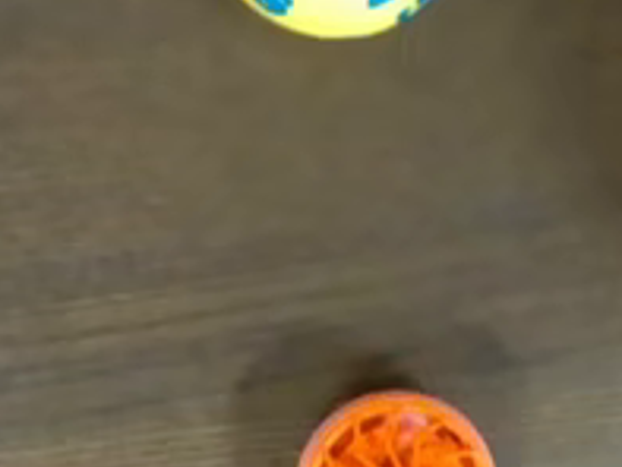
Query: How far off is the spot at pixel (x=317, y=235) from whoever took this picture?
Result: Relative to the camera, the spot at pixel (x=317, y=235) sits at a depth of 11.3 inches.
Query: How far off is the spot at pixel (x=402, y=329) from whoever took this picture?
Result: Relative to the camera, the spot at pixel (x=402, y=329) sits at a depth of 11.2 inches.
Query: How far off is the spot at pixel (x=219, y=108) from whoever took this picture?
Result: Relative to the camera, the spot at pixel (x=219, y=108) sits at a depth of 11.3 inches.
